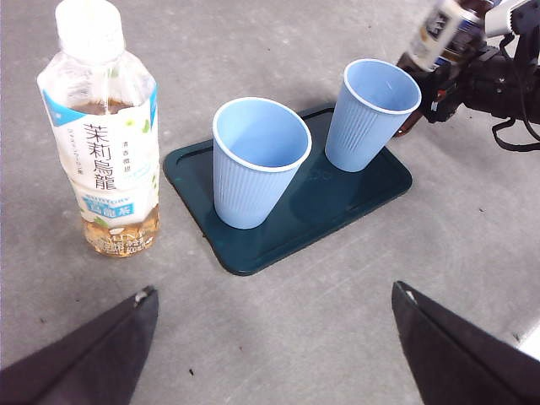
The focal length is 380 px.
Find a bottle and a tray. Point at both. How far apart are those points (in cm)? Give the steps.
Bottle: pixel (98, 90), depth ≈ 21.6 cm
Tray: pixel (325, 197), depth ≈ 43.6 cm
Difference in the image plane ≈ 16.6 cm
Depth difference = 43.6 − 21.6 = 22.0 cm
Straight-line distance = √(difference in the image plane² + depth difference²) = √(16.6² + 22.0²) = 27.6 cm
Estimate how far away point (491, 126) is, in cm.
60.0
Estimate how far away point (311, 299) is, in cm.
36.4
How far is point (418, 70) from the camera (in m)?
0.45
